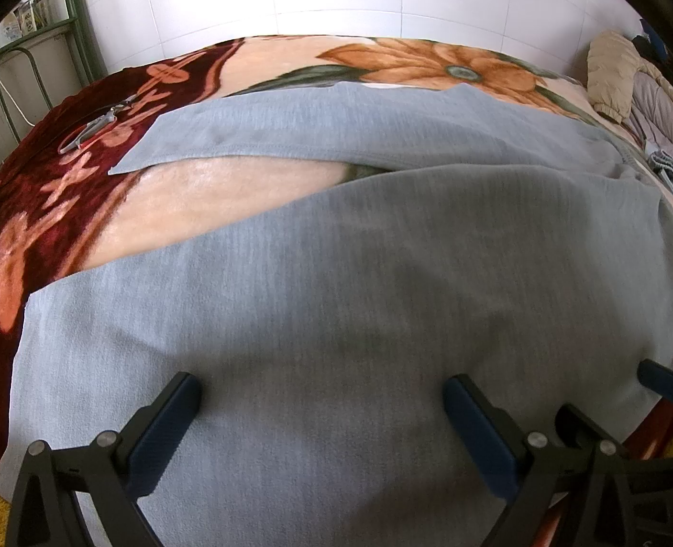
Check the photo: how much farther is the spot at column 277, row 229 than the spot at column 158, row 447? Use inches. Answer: by 2.7 in
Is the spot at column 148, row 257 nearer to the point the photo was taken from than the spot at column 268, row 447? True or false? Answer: False
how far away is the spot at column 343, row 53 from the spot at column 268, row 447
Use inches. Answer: Straight line: 22.6 in.
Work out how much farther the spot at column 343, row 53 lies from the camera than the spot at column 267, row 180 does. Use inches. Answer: About 10.4 in.
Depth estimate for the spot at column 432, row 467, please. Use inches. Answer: It's 3.2 in away.
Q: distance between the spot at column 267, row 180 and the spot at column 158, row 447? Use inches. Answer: Estimated: 5.7 in.
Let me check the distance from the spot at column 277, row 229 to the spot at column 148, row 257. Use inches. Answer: Somewhere around 2.7 in.
